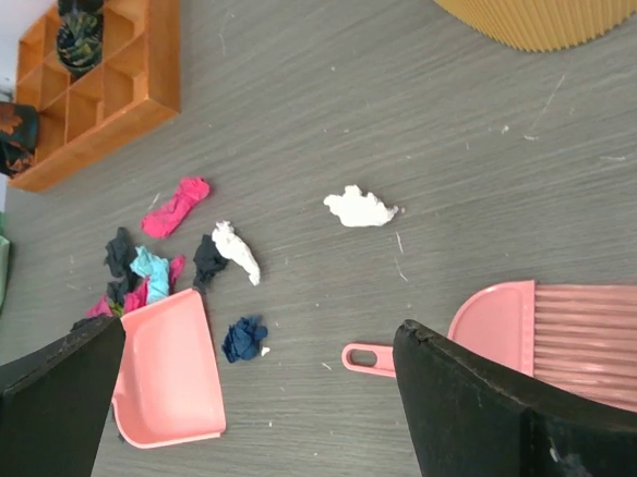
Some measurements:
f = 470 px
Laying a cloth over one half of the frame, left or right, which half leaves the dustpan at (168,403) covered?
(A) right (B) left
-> B
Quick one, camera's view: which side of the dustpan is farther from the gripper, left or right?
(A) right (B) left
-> B
